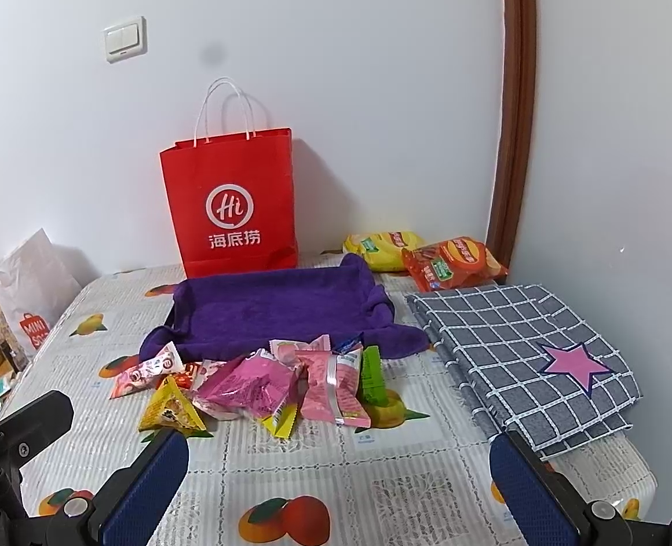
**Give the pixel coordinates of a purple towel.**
(x=274, y=306)

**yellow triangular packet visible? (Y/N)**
Y

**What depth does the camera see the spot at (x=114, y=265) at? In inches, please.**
29 inches

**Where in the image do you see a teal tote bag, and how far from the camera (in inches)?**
I can't answer that: there isn't a teal tote bag in the photo.

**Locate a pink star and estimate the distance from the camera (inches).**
(x=580, y=366), 15 inches

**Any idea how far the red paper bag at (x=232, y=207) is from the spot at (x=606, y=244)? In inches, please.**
26 inches

